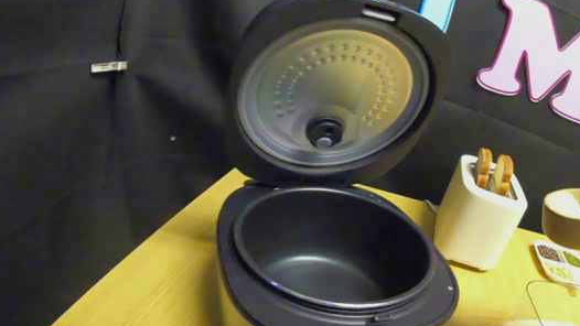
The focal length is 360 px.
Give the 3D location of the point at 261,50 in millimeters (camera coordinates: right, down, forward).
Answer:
(-28, -117, 308)

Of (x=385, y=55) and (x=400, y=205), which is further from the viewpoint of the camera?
(x=400, y=205)

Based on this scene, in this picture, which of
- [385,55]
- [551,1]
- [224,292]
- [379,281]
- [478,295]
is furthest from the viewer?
[551,1]

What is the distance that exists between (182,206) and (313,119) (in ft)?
2.398

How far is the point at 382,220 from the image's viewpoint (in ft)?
1.345

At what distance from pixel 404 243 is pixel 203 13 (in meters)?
0.773

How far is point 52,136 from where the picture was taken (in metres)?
0.697

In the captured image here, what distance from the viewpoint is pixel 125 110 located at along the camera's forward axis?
0.875m

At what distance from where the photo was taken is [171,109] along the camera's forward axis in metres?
0.889

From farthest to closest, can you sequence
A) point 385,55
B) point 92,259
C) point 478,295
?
1. point 92,259
2. point 478,295
3. point 385,55

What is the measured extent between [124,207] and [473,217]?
0.928 metres

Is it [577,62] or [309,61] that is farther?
[577,62]

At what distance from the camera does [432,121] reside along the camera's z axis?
77.5 centimetres

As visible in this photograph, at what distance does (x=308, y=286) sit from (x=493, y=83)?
2.180 ft

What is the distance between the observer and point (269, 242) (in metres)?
0.408

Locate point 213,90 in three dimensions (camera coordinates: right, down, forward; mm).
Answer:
(-198, -211, 872)

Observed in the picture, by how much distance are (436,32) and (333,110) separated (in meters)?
0.148

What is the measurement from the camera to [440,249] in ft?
1.879

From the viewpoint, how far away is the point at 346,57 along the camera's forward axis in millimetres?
335

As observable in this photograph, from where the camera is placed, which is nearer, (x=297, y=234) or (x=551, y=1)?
(x=297, y=234)

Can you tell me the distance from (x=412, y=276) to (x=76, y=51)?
0.863m

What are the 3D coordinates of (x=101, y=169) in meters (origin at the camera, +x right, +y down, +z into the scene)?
(-0.528, 0.003, 0.887)

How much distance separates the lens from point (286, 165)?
16.29 inches
